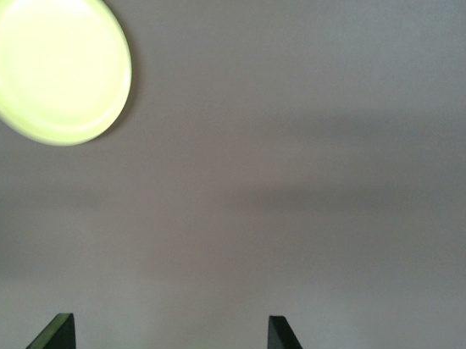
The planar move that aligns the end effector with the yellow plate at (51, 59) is 0.164 meters left and 0.207 meters up.
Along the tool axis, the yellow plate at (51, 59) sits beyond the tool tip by 0.258 meters.
